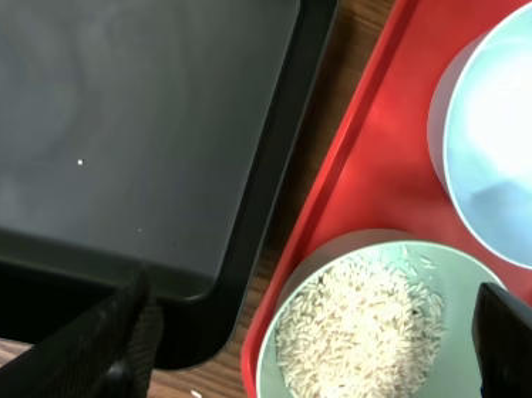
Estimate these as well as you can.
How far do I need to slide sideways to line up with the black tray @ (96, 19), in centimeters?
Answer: 9.6 left
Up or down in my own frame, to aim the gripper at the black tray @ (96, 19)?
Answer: up
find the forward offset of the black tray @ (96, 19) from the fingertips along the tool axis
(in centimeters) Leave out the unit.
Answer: 13.4
